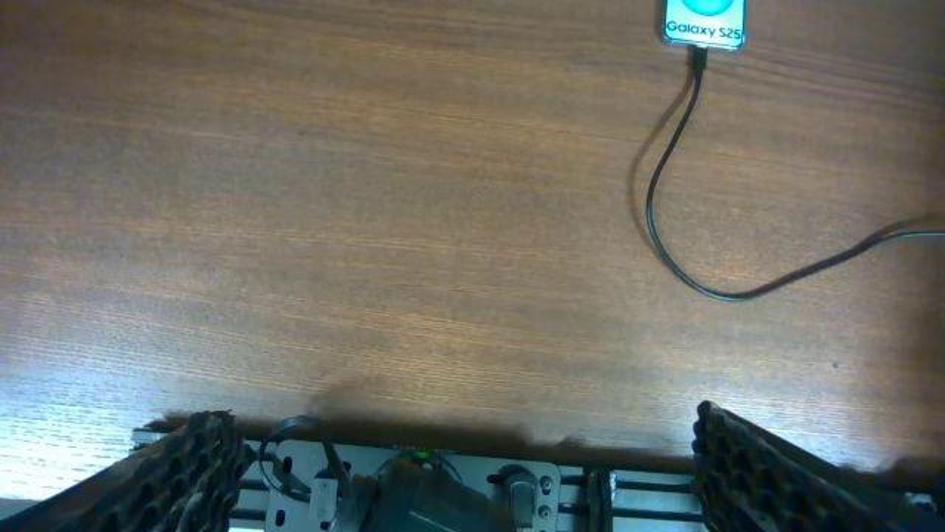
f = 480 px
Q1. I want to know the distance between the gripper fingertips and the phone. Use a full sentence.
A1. The gap from the gripper tips to the phone is around 0.435 m.

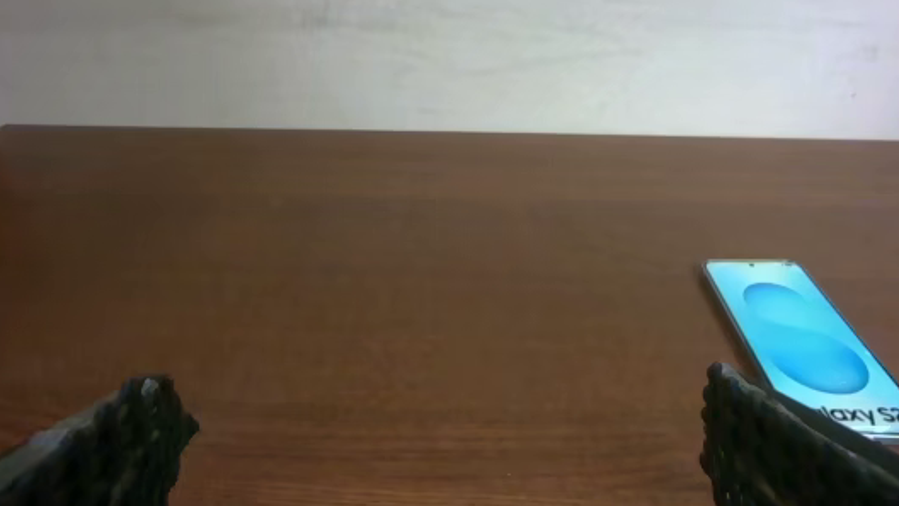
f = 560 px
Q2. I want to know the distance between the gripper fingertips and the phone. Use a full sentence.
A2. The gap from the gripper tips to the phone is around 0.312 m.

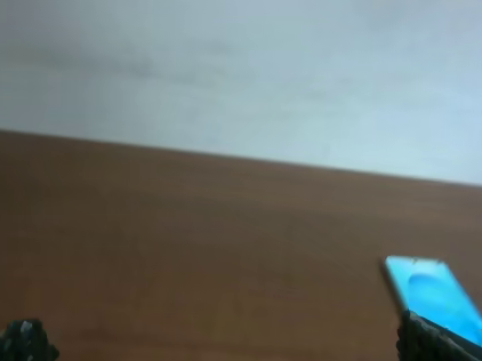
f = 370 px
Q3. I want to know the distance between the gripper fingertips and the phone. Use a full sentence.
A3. The gap from the gripper tips to the phone is around 0.344 m.

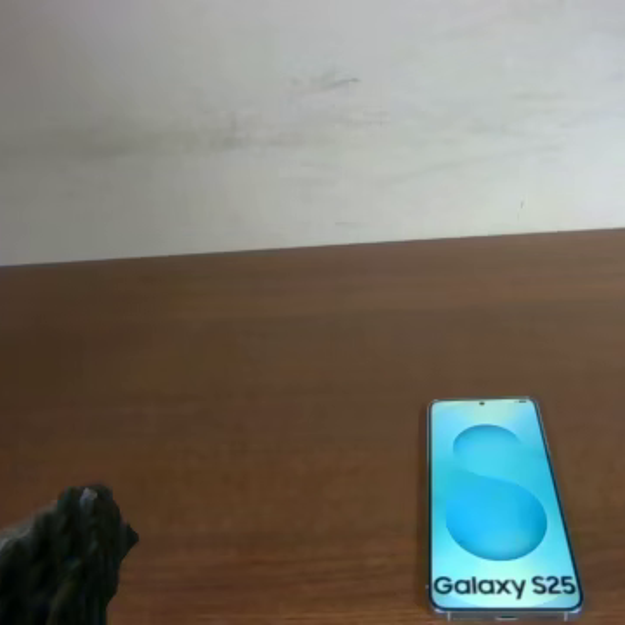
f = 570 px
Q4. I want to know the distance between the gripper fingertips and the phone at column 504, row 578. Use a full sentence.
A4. The gap from the gripper tips to the phone is around 0.193 m.

